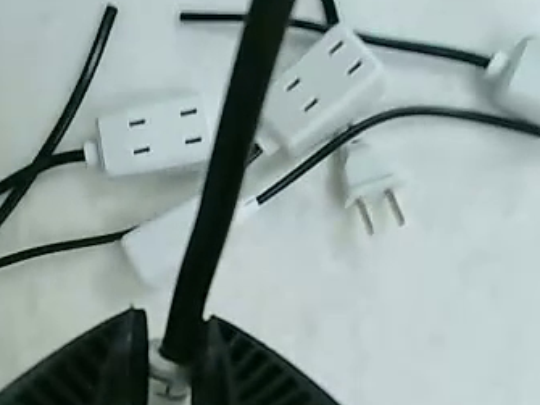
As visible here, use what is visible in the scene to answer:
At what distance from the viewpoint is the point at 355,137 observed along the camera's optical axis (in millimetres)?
320

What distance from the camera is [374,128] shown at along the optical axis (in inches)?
12.67

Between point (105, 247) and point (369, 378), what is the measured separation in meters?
0.13

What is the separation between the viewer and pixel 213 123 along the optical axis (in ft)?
1.06

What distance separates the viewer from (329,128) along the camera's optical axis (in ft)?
1.02

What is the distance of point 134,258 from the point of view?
288mm

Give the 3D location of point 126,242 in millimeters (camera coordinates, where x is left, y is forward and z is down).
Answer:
(57, 289, 16)

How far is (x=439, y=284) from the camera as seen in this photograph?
0.31 m

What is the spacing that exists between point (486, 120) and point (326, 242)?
83 mm

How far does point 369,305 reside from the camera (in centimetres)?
31.0

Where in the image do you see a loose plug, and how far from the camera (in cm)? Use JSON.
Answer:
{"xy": [374, 199], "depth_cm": 31.7}

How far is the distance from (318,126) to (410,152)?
4.3cm

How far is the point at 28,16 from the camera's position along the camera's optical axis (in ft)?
1.11

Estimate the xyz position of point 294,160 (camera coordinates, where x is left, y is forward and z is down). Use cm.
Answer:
(-1.0, 32.1, -1.8)

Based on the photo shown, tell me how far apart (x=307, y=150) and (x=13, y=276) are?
142 millimetres
